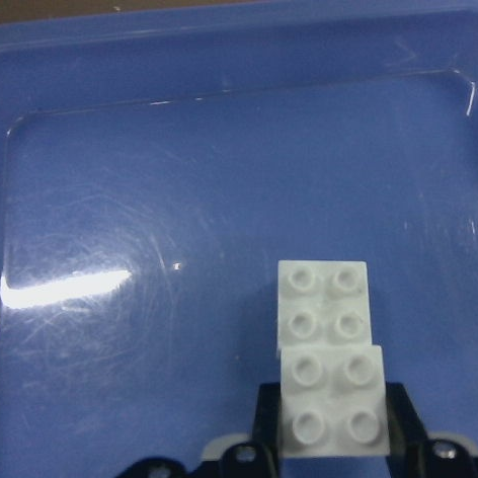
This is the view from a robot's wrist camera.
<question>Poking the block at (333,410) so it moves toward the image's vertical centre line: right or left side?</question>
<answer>right</answer>
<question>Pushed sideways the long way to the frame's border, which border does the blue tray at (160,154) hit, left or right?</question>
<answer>right</answer>
